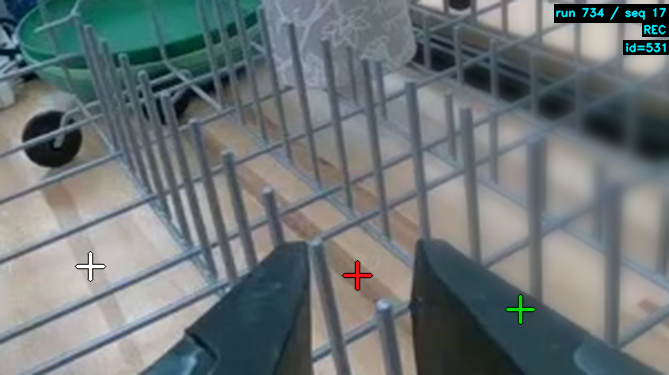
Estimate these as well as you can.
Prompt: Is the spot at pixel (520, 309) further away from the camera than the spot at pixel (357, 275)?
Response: No.

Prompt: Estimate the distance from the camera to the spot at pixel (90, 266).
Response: ~0.426 meters.

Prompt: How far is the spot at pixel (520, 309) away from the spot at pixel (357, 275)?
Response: ~0.305 meters.

